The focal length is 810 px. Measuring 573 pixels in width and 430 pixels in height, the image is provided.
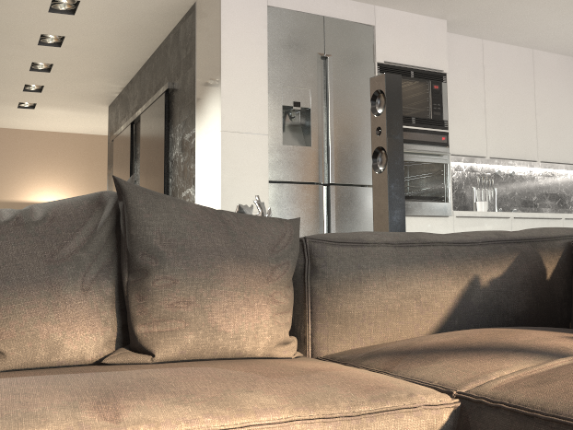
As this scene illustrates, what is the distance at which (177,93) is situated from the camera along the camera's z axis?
20.8ft

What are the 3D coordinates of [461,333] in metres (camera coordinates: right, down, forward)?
(0.40, 0.27, 1.85)

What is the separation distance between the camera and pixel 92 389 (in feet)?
4.42

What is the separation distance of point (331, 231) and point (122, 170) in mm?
3447

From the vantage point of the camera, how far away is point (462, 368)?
1.50m

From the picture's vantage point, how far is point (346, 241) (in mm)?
2114

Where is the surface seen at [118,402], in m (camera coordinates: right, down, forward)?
(-0.25, 0.28, 1.28)

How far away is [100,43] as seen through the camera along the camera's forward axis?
22.9ft

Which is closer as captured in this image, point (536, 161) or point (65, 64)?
point (536, 161)

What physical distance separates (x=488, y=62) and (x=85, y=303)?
566 cm

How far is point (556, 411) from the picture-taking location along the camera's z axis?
1.14 m

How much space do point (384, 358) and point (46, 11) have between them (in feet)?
16.7

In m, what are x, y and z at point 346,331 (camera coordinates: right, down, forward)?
(0.15, 0.29, 2.04)

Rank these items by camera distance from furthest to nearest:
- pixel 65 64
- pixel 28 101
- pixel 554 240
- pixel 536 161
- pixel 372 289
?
pixel 28 101, pixel 65 64, pixel 536 161, pixel 554 240, pixel 372 289

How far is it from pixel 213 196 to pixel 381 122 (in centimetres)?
266

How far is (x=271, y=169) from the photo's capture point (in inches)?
211

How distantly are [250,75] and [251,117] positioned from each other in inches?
10.7

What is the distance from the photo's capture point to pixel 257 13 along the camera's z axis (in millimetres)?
5368

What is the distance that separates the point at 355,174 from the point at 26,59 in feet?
11.5

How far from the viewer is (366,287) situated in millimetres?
2060

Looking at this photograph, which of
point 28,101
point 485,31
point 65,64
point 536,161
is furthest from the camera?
point 28,101

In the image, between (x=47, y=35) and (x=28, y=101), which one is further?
(x=28, y=101)

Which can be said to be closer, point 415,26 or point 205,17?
point 205,17
